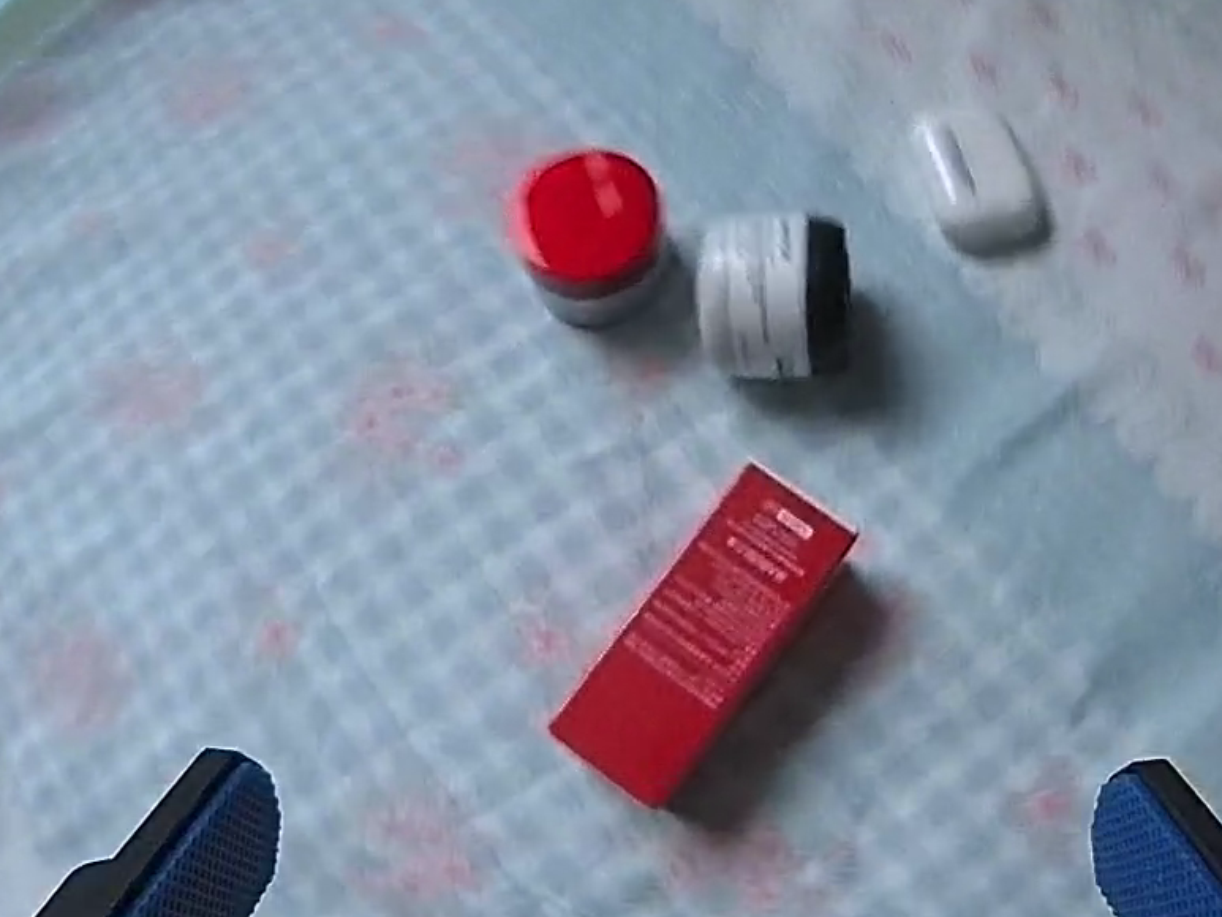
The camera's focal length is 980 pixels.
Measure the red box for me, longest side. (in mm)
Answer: 101
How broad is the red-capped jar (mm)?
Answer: 52
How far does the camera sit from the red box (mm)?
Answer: 289
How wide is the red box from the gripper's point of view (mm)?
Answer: 40
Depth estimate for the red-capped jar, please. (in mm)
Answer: 323
